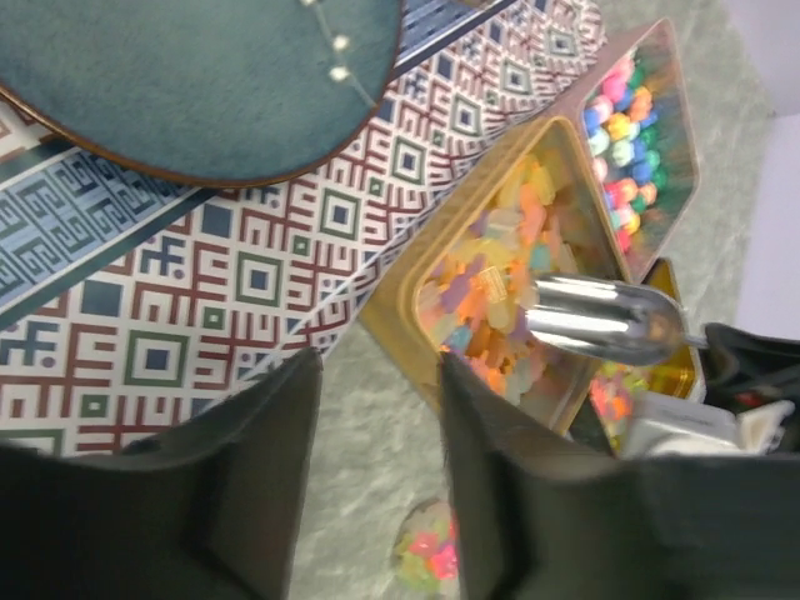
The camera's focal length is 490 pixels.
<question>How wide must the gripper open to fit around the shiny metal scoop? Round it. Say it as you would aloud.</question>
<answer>five centimetres</answer>
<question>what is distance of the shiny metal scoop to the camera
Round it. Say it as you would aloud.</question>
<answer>thirty-three centimetres</answer>
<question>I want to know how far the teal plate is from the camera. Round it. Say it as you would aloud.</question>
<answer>twenty-one centimetres</answer>
